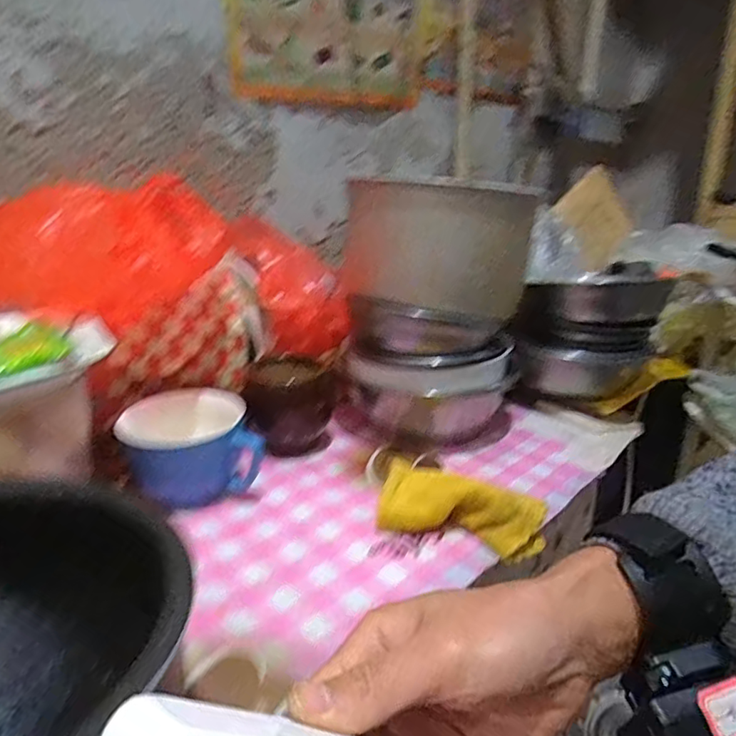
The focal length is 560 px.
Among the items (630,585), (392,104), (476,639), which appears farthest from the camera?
(392,104)

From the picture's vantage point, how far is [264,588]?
0.440 meters

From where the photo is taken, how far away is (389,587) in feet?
1.461

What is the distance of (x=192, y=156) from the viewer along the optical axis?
0.860 m

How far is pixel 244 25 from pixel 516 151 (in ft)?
2.729

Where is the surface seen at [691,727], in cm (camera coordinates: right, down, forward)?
(12.3, 13.6, 21.3)

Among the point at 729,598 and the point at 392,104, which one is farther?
the point at 392,104

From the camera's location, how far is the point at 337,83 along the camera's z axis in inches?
40.52

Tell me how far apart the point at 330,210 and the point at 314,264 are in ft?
1.175

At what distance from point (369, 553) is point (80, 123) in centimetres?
67.6

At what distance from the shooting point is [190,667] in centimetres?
37.0

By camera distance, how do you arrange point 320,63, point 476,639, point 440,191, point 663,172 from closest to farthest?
point 476,639, point 440,191, point 320,63, point 663,172

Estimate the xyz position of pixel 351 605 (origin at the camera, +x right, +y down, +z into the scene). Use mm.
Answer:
(-13, 180, 426)

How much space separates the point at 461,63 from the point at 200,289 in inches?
37.59

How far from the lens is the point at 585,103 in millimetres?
1564

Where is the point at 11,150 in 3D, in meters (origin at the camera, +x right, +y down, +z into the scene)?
(-0.445, -0.272, 0.702)

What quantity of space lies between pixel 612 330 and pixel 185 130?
0.672 metres

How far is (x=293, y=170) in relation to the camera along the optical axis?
39.36 inches

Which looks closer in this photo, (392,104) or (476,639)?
(476,639)

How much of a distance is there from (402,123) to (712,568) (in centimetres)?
110.6

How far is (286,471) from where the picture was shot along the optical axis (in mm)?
604

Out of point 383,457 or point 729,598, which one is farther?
point 383,457

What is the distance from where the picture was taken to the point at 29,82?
0.699 m
